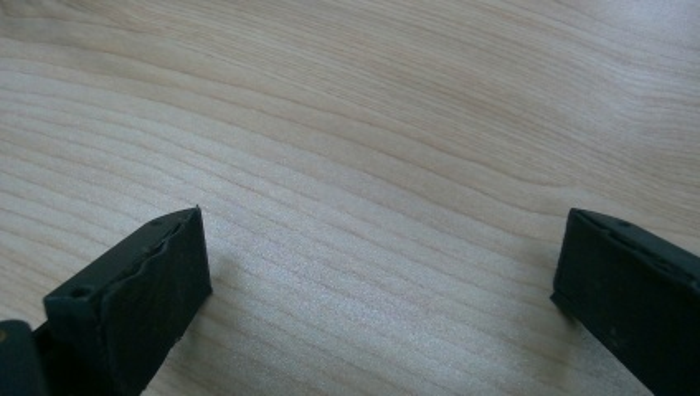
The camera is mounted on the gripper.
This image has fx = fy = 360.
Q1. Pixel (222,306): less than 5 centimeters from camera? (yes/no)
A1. No

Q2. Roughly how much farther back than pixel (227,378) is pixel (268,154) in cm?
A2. Approx. 2.8 centimeters

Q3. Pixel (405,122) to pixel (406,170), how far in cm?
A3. Approx. 1.9 centimeters

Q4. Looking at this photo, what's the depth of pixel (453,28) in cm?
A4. Approx. 14.2 centimeters

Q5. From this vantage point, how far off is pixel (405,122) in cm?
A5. Approx. 12.1 centimeters

